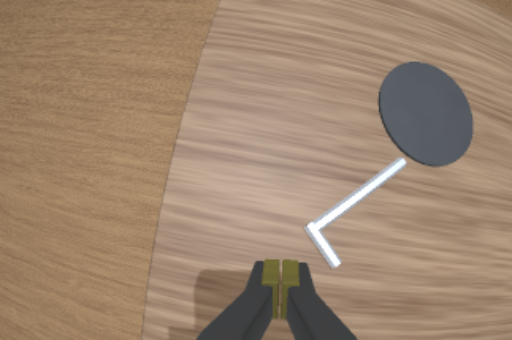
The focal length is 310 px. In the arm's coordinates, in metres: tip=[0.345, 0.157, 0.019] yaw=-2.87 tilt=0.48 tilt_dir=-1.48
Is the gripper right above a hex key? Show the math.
Hex key: at (346, 206)
Where the gripper would land: (270, 259)
Offset right in the picture ≈ 0.049 m
Offset up in the picture ≈ 0.036 m
Picture right, in the arm's axes = (cos(yaw), sin(yaw)) = (cos(-2.87), sin(-2.87)) = (-0.963, -0.268)
Picture up, in the arm's axes = (-sin(yaw), cos(yaw)) = (0.268, -0.963)
Move = offset right × picture right + offset up × picture up = 0.049 × (-0.963, -0.268) + 0.036 × (0.268, -0.963) = (-0.038, -0.048) m
New position = tip + move = (0.345, 0.157) + (-0.038, -0.048) = (0.307, 0.109) m
Length of the move = √((-0.038)² + (-0.048)²) = 0.061 m
Lined up (within 0.02 m)? 0.061 ≥ 0.02, so no
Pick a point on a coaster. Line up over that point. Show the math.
Coaster: at (425, 114)
Where the gripper would land: (270, 259)
Offset right in the picture ≈ 0.119 m
Offset up in the picture ≈ 0.111 m
Picture right, in the arm's axes = (cos(yaw), sin(yaw)) = (cos(-2.87), sin(-2.87)) = (-0.963, -0.268)
Picture up, in the arm's axes = (-sin(yaw), cos(yaw)) = (0.268, -0.963)
Move = offset right × picture right + offset up × picture up = 0.119 × (-0.963, -0.268) + 0.111 × (0.268, -0.963) = (-0.085, -0.139) m
New position = tip + move = (0.345, 0.157) + (-0.085, -0.139) = (0.260, 0.018) m
Length of the move = √((-0.085)² + (-0.139)²) = 0.163 m
Lined up before the move (within 0.02 m)? 0.163 ≥ 0.02, so no
